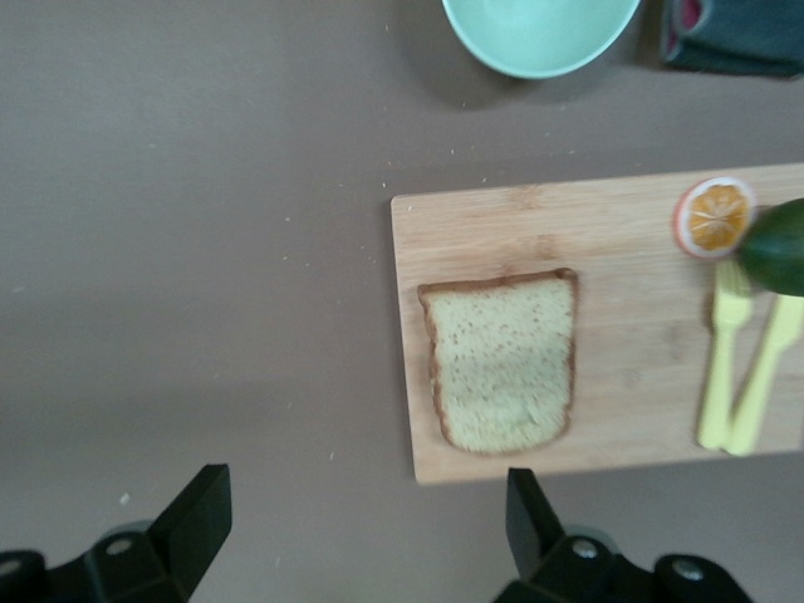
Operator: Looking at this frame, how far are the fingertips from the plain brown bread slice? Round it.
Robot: About 22 centimetres
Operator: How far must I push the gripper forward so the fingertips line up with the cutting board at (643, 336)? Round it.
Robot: About 21 centimetres
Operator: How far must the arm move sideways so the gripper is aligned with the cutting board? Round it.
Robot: Right by 20 centimetres
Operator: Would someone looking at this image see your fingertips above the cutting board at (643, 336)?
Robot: No
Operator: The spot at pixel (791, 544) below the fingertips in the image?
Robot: Yes
